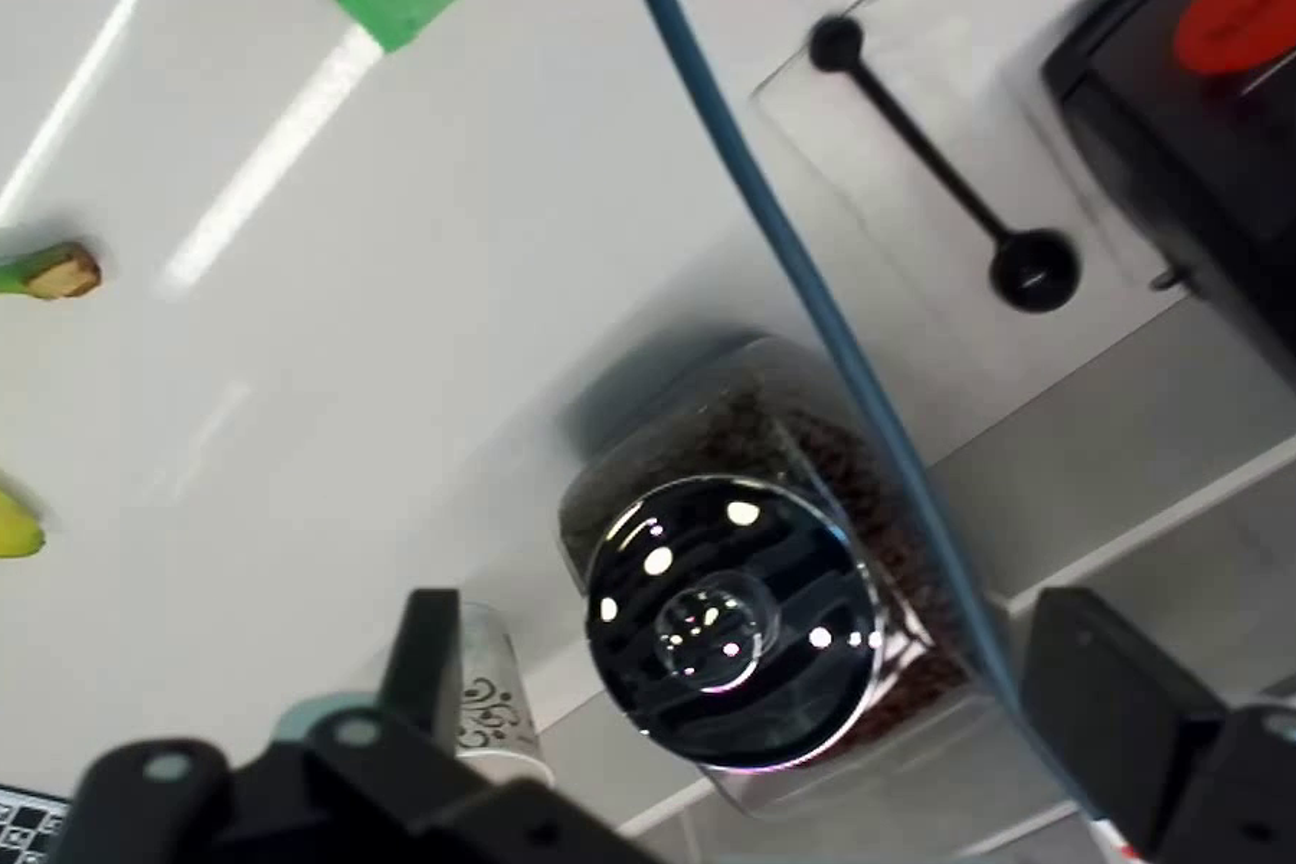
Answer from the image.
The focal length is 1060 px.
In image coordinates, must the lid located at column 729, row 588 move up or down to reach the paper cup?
Down.
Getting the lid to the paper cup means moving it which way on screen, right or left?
Left.
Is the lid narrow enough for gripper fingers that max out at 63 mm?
No.
